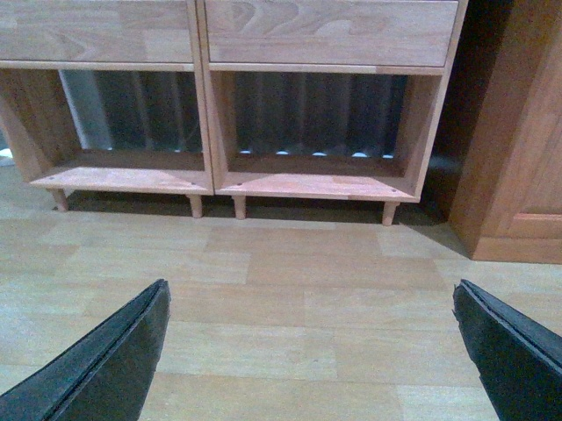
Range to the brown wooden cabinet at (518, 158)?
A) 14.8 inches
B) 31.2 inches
B)
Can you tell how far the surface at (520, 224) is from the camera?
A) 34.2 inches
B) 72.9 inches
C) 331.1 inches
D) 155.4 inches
A)
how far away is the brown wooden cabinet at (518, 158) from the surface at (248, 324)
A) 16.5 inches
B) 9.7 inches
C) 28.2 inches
C)
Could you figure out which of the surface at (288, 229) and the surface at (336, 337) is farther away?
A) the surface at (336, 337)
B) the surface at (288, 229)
B)
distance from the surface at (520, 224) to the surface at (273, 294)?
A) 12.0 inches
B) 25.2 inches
B)
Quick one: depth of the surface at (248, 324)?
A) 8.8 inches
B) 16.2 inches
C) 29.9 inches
C)
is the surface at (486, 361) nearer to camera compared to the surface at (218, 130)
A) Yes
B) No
A)
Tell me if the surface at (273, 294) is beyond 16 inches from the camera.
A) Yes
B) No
A)
